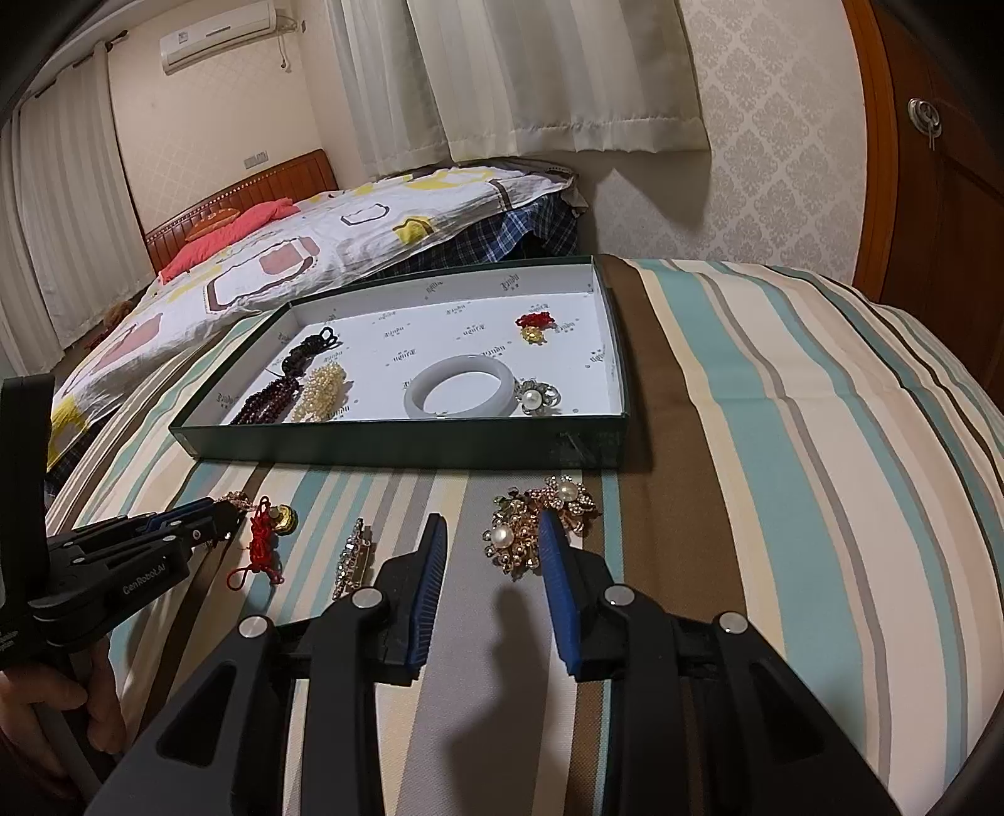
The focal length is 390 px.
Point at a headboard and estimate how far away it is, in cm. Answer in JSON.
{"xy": [301, 177], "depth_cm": 198.2}
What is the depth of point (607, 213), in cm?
84.0
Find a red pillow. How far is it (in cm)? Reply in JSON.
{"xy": [252, 219], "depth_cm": 160.0}
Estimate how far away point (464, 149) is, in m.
0.964
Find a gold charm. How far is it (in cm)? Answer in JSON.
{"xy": [510, 539], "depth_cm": 14.9}
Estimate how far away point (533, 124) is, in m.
0.698
